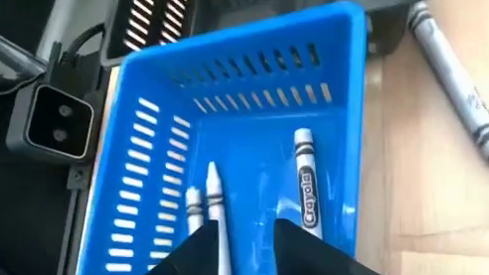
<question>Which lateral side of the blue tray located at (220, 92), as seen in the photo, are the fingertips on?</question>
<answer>right</answer>
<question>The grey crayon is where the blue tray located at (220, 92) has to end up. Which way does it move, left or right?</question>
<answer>right</answer>
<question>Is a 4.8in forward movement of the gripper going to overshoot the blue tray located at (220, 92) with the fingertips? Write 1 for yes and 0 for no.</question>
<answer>1</answer>
